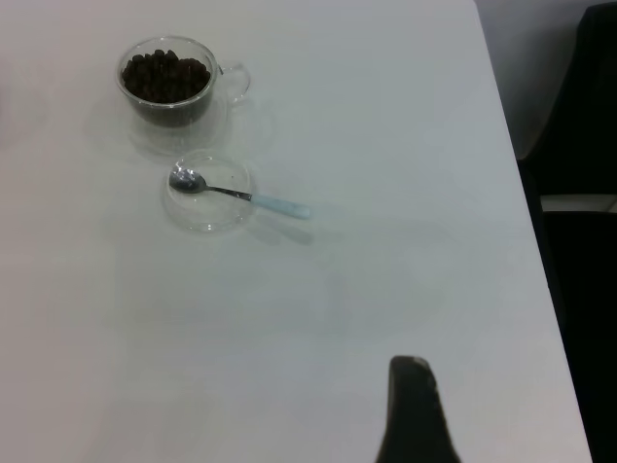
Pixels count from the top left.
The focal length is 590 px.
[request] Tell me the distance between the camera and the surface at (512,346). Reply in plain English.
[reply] About 0.493 meters from the camera.
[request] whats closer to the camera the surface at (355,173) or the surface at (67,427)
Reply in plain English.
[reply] Looks like the surface at (67,427).
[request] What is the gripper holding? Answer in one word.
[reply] Nothing
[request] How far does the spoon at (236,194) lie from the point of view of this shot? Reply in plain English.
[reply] 0.551 meters.
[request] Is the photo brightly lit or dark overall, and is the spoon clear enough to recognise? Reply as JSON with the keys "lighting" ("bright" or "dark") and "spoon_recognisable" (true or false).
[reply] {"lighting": "bright", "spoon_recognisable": true}
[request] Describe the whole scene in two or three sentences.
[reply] A white tabletop holds a clear glass cup filled with small dark pieces, and near it a small clear dish with a spoon resting on it. The spoon has a metal bowl and a pale blue handle. A dark gripper finger reaches in from the bottom edge, and there are black objects beyond the table on the right.
